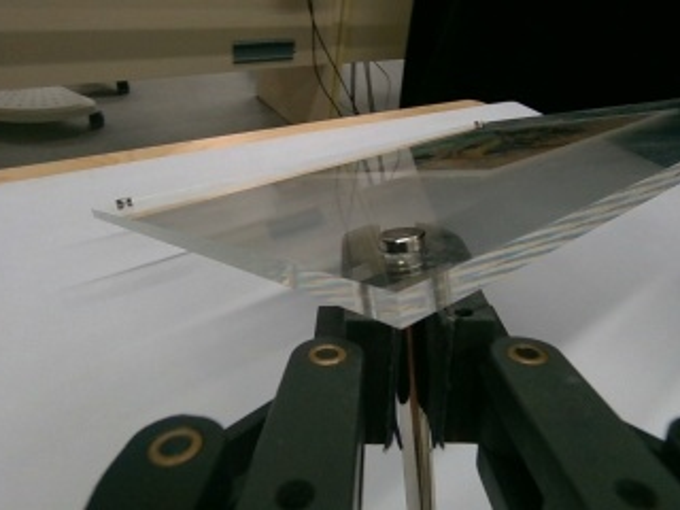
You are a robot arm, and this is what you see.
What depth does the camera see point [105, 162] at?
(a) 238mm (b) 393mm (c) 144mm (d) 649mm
(b)
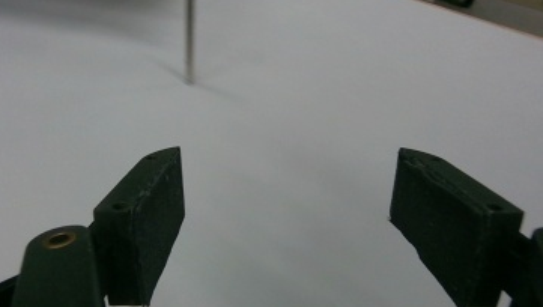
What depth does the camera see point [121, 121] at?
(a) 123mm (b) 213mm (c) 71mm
(b)
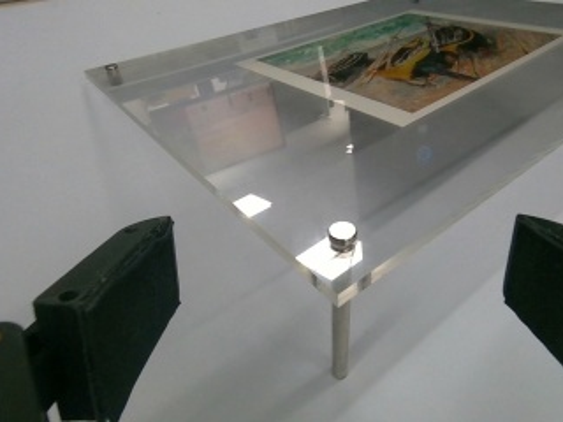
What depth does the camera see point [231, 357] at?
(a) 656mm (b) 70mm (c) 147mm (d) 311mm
(c)
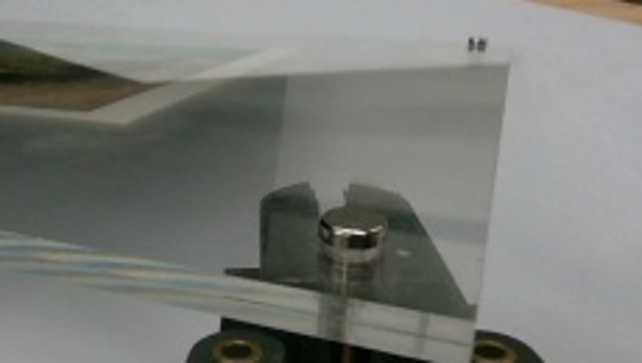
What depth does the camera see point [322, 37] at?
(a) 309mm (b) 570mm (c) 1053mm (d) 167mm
(a)
